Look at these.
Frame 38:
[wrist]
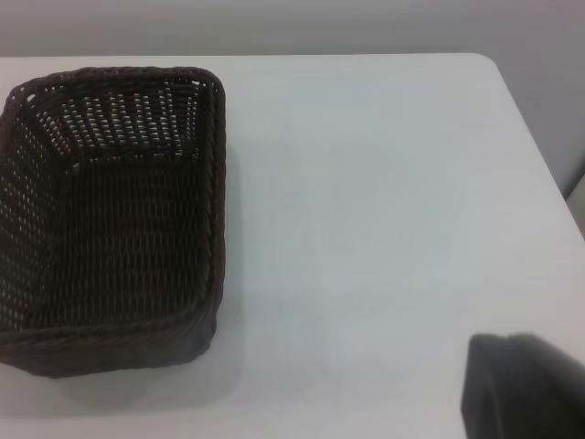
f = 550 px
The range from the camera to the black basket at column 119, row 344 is 352 mm.
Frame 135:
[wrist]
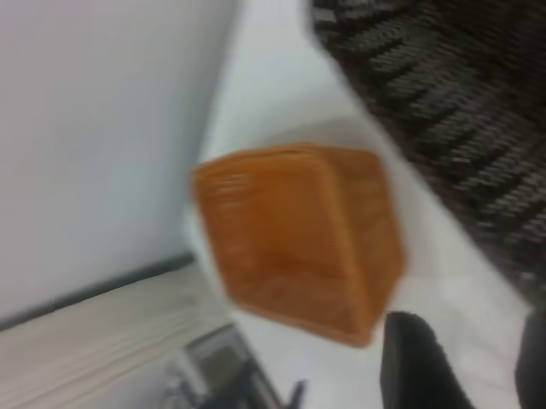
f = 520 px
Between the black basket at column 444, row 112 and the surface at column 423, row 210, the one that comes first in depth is the black basket at column 444, row 112.
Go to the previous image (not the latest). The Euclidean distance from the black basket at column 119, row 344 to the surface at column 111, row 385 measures 94 mm.
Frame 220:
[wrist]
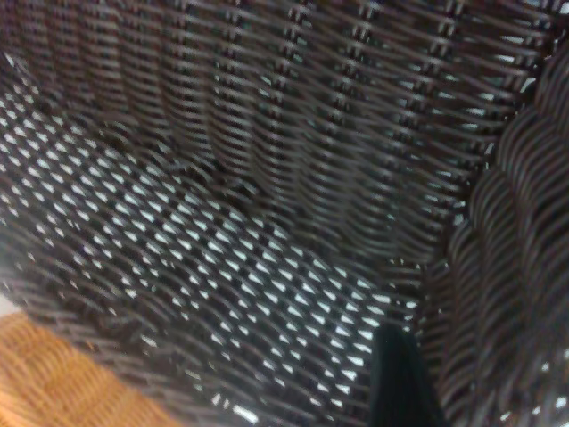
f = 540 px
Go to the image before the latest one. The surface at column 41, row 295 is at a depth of 1012 mm.
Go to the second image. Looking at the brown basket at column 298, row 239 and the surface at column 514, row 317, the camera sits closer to the surface at column 514, row 317.
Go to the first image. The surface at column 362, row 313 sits 462 mm from the camera.
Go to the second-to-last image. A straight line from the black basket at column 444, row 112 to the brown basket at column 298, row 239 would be 346 mm long.
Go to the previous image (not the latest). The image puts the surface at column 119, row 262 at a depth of 1077 mm.
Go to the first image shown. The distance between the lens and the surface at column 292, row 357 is 439 mm.
